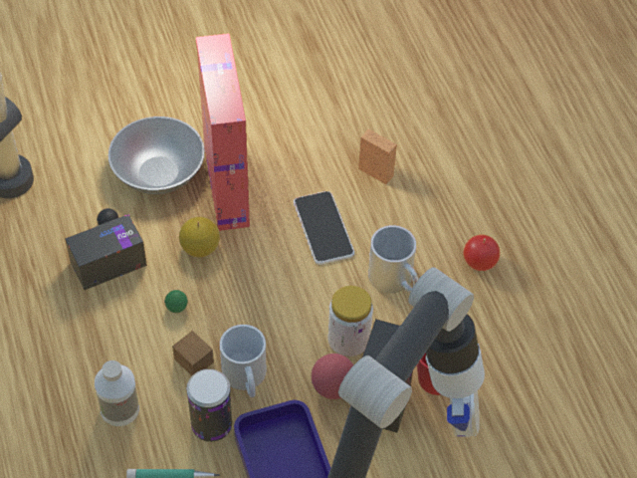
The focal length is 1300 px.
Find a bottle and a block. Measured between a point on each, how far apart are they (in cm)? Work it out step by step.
Bottle: at (116, 393), depth: about 200.2 cm
Block: at (193, 354), depth: about 210.8 cm
Offset in the image plane: about 12.0 cm
Depth offset = 210.8 - 200.2 = 10.6 cm
Distance = sqrt(offset in the image plane^2 + depth offset^2) = sqrt(12.0^2 + 10.6^2) = 16.0 cm
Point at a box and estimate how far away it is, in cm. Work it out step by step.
Pixel: (377, 156)
Edge pixels: (361, 147), (394, 166)
Apparent size = sqrt((394 - 361)^2 + (166 - 147)^2) = 38 px
Actual size: about 7.0 cm
Depth = focal length * actual size / apparent size = 1300 * 7.0 / 38 = 239.5 cm
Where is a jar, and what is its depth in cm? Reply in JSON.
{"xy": [349, 321], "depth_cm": 207.3}
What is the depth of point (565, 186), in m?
2.39
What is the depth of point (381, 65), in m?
2.56
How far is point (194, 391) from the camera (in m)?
1.98
